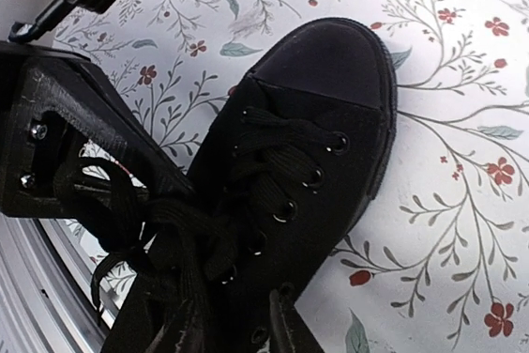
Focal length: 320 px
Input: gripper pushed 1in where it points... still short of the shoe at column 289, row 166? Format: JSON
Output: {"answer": true}
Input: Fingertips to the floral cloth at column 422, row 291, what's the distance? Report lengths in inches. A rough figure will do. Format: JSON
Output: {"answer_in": 4}
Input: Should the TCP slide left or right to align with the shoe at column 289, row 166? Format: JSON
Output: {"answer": "right"}
